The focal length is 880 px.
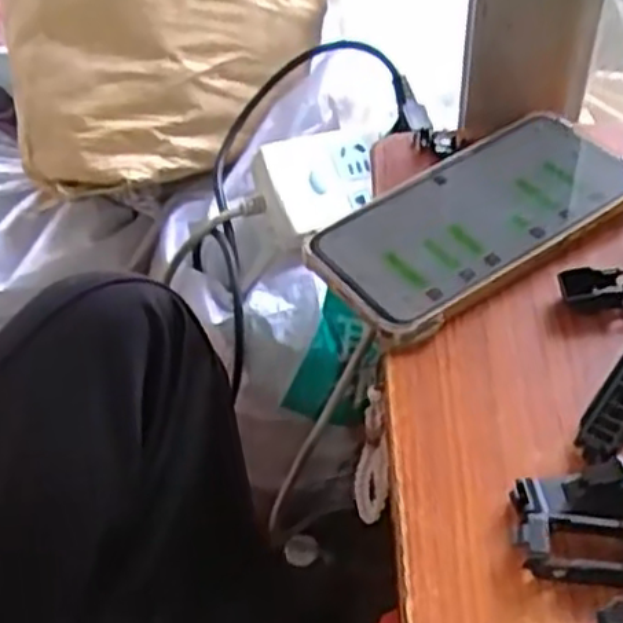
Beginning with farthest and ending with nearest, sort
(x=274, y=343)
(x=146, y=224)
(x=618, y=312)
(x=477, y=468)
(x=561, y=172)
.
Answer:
(x=146, y=224) > (x=274, y=343) > (x=561, y=172) > (x=618, y=312) > (x=477, y=468)

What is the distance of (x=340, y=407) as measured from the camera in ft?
1.990

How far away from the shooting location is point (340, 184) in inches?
24.63

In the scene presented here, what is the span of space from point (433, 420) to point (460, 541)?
5.6cm

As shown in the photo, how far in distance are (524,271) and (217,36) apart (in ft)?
1.099

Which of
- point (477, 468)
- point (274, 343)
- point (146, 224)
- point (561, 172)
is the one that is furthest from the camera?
point (146, 224)

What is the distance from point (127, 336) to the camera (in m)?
0.391

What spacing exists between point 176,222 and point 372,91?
0.573 feet

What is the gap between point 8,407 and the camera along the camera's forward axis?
0.400 m

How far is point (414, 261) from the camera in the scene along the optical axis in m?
0.428

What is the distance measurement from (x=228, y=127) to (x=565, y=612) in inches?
17.65

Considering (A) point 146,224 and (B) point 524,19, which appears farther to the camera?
(A) point 146,224

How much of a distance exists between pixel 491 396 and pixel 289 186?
274 millimetres

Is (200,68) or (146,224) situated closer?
(200,68)

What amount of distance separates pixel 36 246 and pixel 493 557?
0.473 m

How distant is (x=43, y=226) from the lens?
27.84 inches

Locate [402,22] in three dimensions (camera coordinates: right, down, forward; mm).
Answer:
(75, -240, 742)

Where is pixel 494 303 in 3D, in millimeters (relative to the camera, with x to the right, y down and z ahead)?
(87, -4, 425)

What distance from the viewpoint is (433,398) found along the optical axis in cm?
38.9

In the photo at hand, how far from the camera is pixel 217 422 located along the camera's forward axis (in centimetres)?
44.4

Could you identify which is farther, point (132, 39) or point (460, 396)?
point (132, 39)

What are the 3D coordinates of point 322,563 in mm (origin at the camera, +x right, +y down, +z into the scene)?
(9, 207, 723)

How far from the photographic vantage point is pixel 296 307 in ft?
1.990
